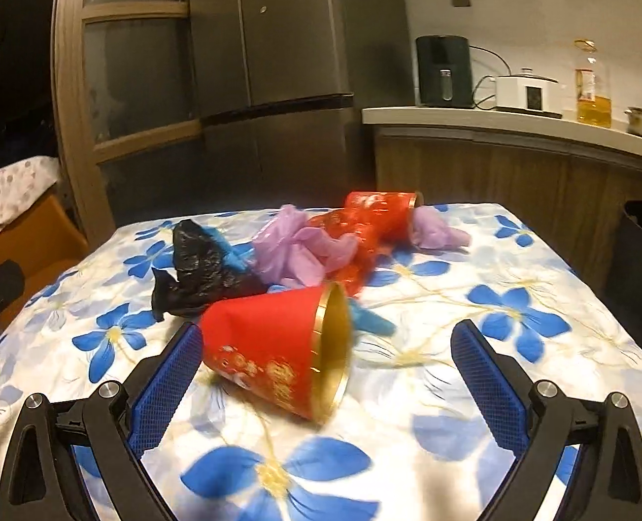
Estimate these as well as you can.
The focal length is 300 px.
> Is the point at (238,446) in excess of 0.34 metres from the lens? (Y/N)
N
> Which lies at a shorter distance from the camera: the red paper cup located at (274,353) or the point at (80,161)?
The red paper cup located at (274,353)
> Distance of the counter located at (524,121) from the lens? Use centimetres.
About 60.4 centimetres
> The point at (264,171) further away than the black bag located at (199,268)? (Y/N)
Y
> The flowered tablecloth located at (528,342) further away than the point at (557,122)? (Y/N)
N
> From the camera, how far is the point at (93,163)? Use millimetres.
About 843 millimetres
